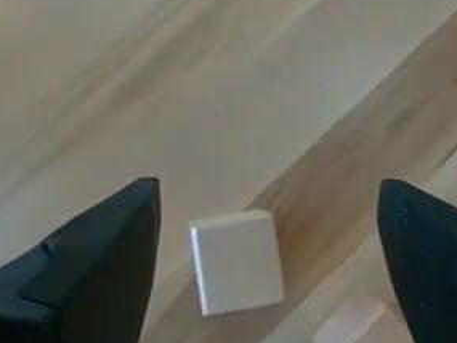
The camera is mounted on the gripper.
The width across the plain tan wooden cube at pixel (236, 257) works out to 0.033 meters.
